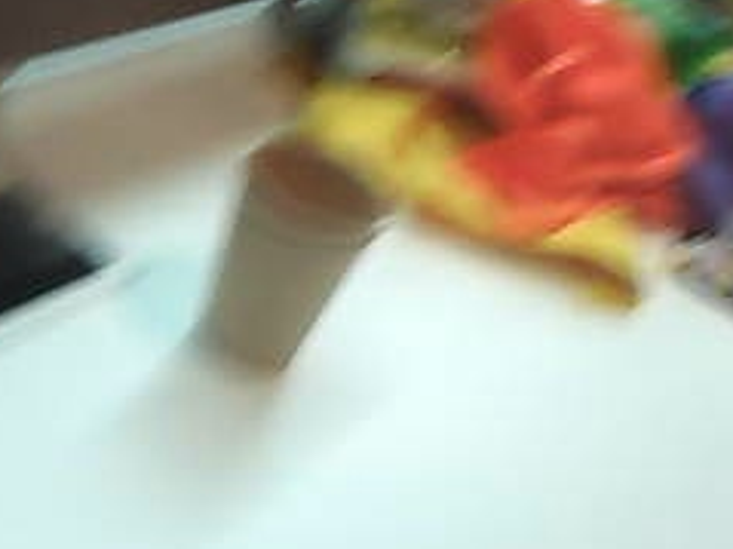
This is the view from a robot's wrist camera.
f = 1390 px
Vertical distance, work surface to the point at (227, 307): 1.3 inches.
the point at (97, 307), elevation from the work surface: 0.0 inches.
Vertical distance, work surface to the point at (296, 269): 2.9 inches.
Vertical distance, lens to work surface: 17.6 inches.
